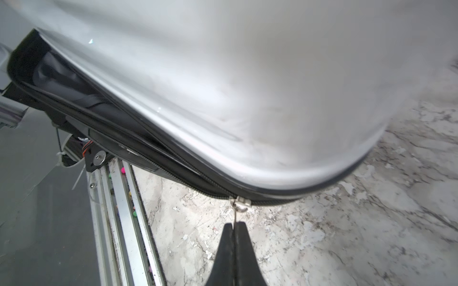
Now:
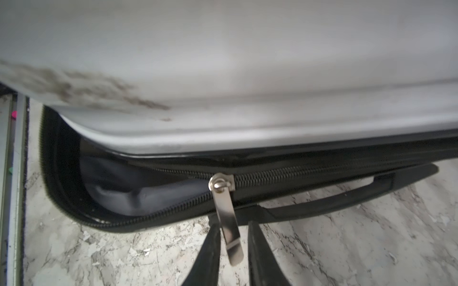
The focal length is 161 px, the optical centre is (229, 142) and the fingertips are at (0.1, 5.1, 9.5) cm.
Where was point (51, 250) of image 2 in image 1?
[185, 272]
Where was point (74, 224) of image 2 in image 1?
[195, 247]
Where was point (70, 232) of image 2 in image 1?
[195, 254]
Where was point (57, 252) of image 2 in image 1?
[191, 273]
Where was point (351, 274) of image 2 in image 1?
out of view
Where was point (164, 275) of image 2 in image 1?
[293, 278]
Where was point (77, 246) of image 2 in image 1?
[205, 265]
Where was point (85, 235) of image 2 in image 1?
[207, 254]
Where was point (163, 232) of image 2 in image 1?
[275, 236]
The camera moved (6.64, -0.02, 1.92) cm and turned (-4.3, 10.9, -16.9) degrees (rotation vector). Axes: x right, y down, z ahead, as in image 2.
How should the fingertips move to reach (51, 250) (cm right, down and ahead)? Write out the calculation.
Match in image 1: (185, 272)
Lens distortion: small
With the camera's turn undone = (185, 272) rotated by (4.3, -10.9, 16.9) degrees = (117, 241)
Shift in x = 117 - 51 = 66 px
Pixels from centre = 117 - 229 = -112 px
Depth = (focal length * move right - pixels from centre * move ahead) / shift = (161 * 6.64 - (-112) * 1.92) / 66 = (1069.04 - (-215.04)) / 66 = 1284.08 / 66 = 19.5 cm
Right of the camera ~ -21.8 cm
Down from the camera ~ 12.4 cm
Offset = (right, down, depth) - fingertips = (-21.8, 12.4, 19.5) - (0.1, 5.1, 9.5) = (-21.9, 7.3, 10.0) cm
Between the fingers? no
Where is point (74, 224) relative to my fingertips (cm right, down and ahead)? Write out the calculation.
Match in image 1: (195, 247)
Lens distortion: small
With the camera's turn undone = (195, 247) rotated by (4.3, -10.9, 16.9) degrees = (135, 219)
Shift in x = 135 - 74 = 61 px
Pixels from centre = 135 - 229 = -94 px
Depth = (focal length * move right - pixels from centre * move ahead) / shift = (161 * 6.64 - (-94) * 1.92) / 61 = (1069.04 - (-180.48)) / 61 = 1249.52 / 61 = 20.5 cm
Right of the camera ~ -20.0 cm
Down from the camera ~ 9.9 cm
Offset = (right, down, depth) - fingertips = (-20.0, 9.9, 20.5) - (0.1, 5.1, 9.5) = (-20.1, 4.8, 11.0) cm
Between the fingers? no
